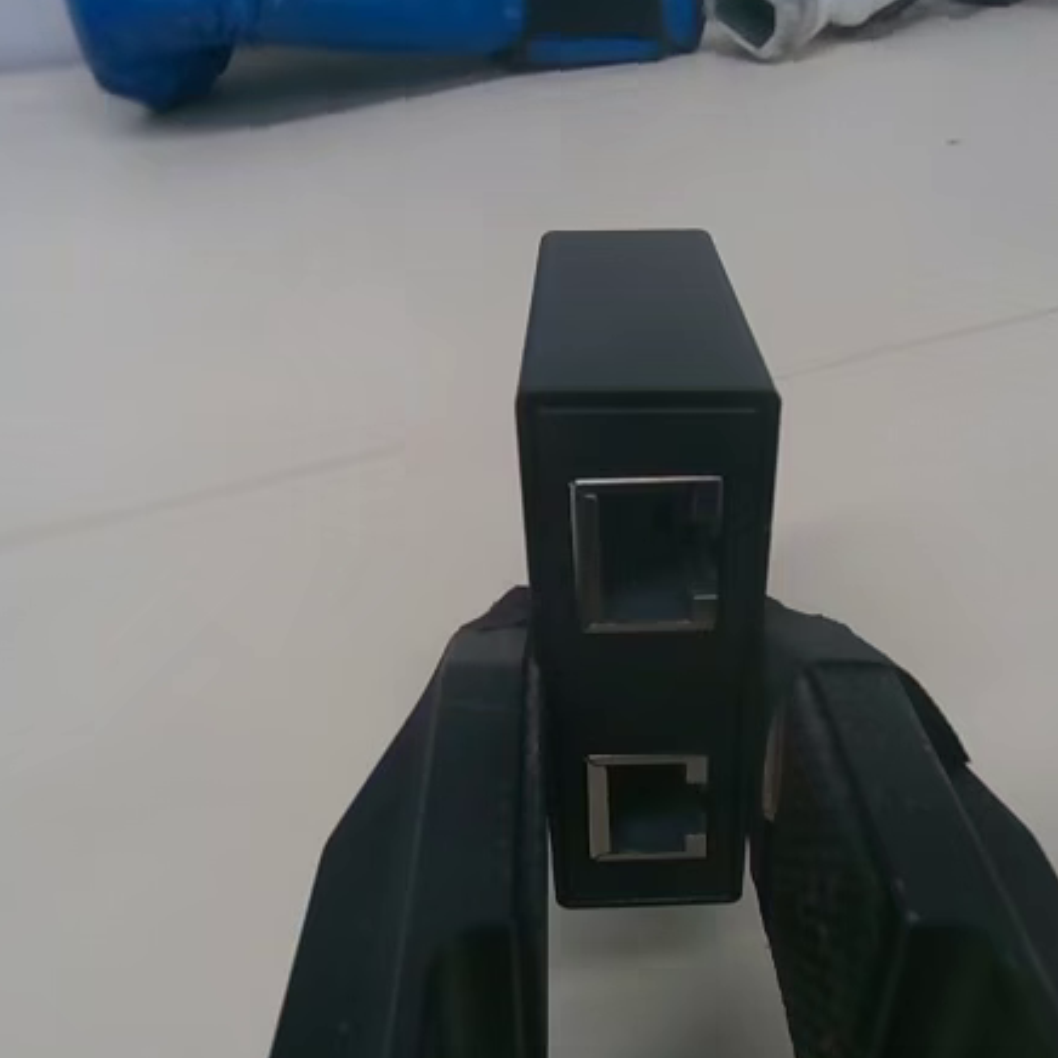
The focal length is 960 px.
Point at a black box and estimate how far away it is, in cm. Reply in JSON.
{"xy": [646, 442], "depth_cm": 7.4}
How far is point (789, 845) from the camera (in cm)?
7.5
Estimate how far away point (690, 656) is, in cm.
8.0
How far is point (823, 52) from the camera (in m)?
0.450
